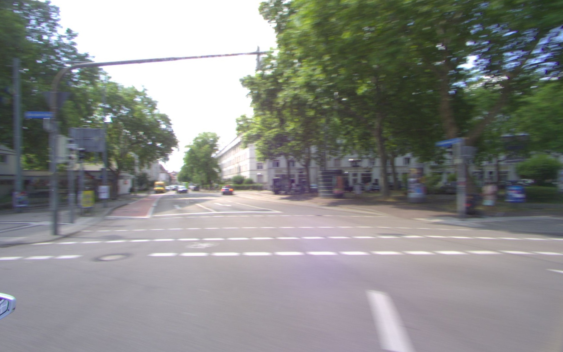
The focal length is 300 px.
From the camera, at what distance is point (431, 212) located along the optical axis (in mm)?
15998

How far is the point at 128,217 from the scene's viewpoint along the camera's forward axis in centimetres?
1518

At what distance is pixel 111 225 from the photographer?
1210 cm

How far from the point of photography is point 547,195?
721 inches

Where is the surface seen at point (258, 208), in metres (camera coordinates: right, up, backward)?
(-1.56, -2.11, -19.87)

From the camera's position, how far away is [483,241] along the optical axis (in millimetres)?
7954

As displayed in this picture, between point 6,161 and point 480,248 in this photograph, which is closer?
point 480,248

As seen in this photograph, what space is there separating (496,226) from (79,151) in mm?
17073

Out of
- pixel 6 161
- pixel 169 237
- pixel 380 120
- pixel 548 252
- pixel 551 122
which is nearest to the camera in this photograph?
pixel 548 252

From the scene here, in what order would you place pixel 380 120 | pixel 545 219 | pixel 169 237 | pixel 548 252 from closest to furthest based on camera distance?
pixel 548 252 < pixel 169 237 < pixel 545 219 < pixel 380 120

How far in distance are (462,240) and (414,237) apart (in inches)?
46.2

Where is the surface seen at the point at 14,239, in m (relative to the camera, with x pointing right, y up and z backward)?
(-8.30, -1.91, -9.09)

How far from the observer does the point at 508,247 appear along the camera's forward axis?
283 inches

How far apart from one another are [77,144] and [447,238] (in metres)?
17.3

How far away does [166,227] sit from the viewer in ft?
37.2

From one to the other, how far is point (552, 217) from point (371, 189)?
36.3 meters

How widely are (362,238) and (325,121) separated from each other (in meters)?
29.5

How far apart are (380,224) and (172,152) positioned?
144 ft

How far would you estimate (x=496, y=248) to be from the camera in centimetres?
683

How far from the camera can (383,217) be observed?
1474 centimetres

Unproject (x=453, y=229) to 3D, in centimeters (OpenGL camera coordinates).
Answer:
(615, -183, -1062)

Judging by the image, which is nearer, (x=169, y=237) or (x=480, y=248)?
(x=480, y=248)

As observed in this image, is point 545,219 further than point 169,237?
Yes
